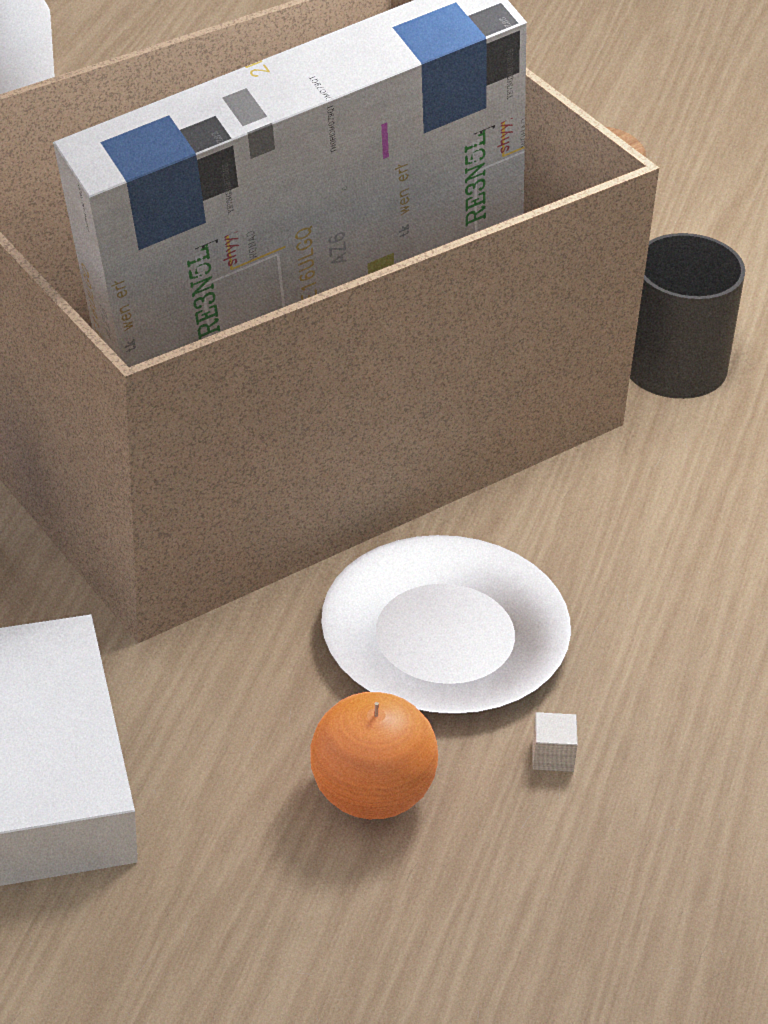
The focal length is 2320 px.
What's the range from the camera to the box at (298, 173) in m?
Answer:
1.40 metres
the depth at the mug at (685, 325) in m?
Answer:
1.64 metres
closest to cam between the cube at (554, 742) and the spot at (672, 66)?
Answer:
the cube at (554, 742)
